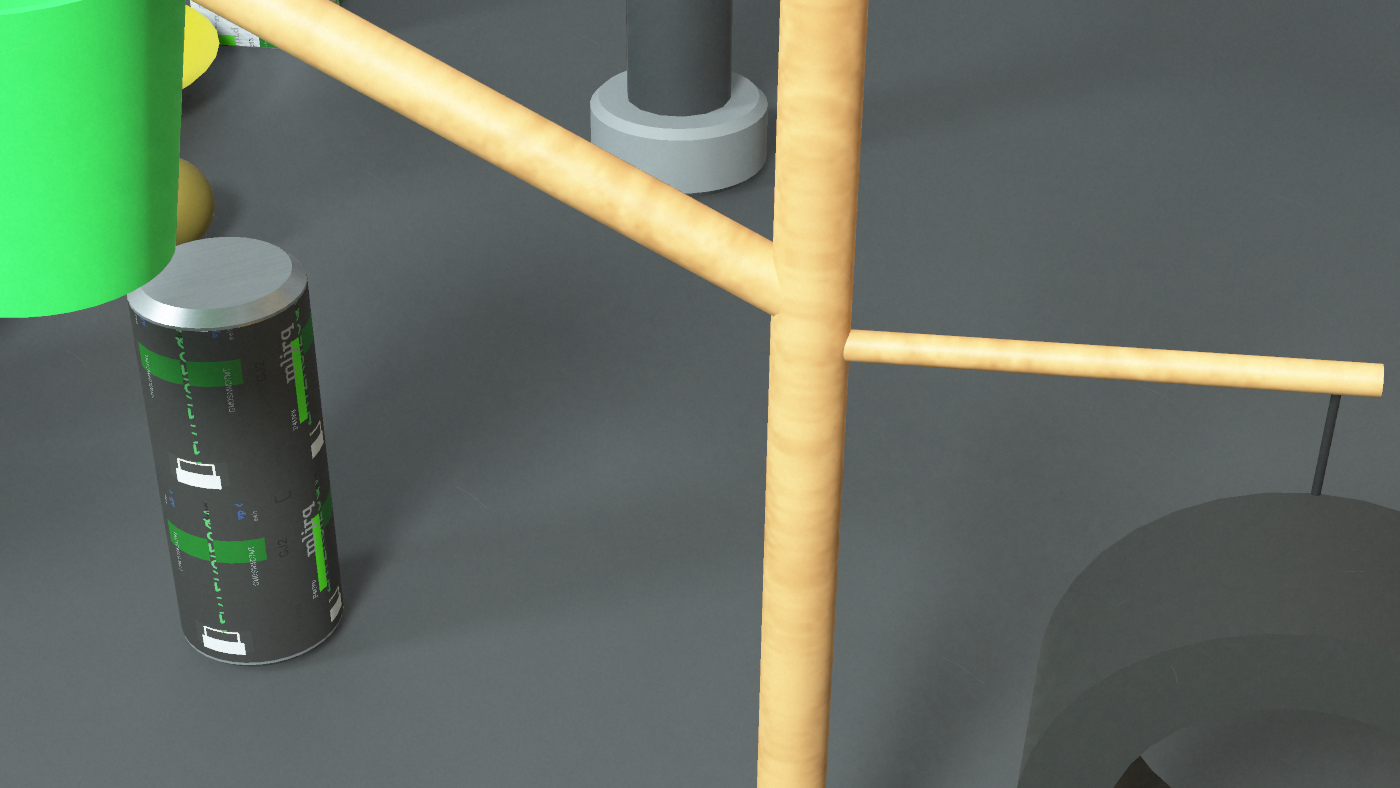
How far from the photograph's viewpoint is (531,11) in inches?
44.89

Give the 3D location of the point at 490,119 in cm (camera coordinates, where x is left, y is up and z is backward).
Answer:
(4.3, 5.6, -41.2)

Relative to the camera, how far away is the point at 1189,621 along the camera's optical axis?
15.55 inches

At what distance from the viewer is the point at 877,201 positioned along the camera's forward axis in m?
0.944

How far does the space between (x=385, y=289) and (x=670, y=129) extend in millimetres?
155

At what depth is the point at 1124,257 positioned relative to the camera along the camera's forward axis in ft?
2.949

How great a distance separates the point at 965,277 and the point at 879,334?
0.468 meters

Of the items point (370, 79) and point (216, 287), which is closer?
point (370, 79)

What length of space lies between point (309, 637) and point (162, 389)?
0.103m

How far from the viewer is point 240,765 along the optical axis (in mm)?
619

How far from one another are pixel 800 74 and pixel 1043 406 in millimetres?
428

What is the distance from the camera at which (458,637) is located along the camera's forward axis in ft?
2.203

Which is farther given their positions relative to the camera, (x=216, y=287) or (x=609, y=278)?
(x=609, y=278)

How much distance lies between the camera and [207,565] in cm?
63.3

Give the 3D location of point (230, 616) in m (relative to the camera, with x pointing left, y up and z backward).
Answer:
(0.149, -0.071, -0.642)

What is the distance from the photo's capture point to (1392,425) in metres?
0.785

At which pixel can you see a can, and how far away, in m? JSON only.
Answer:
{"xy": [240, 449], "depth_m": 0.609}

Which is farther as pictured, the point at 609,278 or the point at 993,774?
the point at 609,278
